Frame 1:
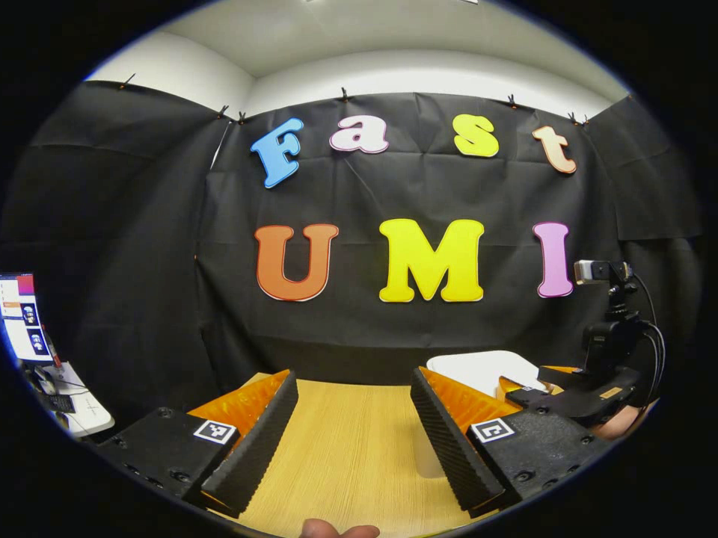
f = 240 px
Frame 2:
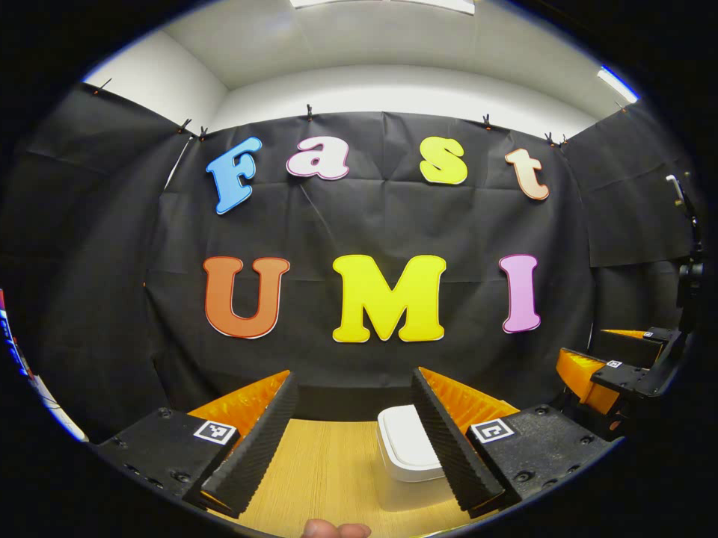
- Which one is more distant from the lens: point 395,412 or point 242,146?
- point 242,146
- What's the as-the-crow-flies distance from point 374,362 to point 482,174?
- 0.862m
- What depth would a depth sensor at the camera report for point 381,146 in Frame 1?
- 0.756m
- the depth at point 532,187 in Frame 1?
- 0.675m
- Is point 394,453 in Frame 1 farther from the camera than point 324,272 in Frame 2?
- no
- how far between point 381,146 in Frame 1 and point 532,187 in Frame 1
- 0.599m
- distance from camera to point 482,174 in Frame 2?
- 0.769m
